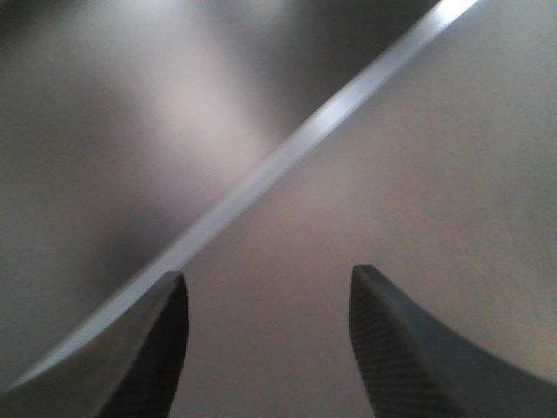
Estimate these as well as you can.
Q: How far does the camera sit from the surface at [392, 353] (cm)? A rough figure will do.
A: ~9 centimetres.
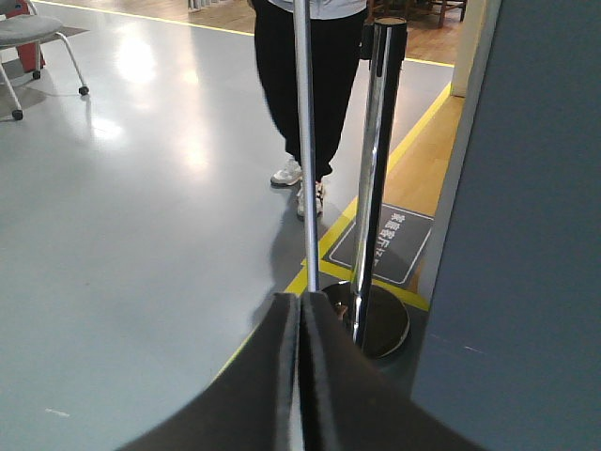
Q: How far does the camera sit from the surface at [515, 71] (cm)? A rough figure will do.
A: ~46 centimetres.
